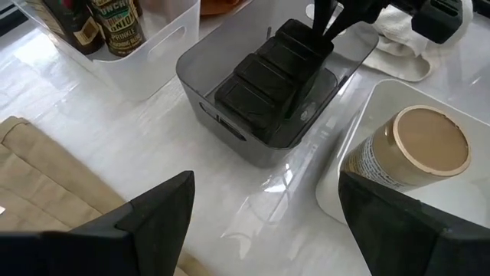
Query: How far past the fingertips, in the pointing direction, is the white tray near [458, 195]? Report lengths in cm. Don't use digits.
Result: fifteen centimetres
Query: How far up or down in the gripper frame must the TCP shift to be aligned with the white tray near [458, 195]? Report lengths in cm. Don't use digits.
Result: ten centimetres down
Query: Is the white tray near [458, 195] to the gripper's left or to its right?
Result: right
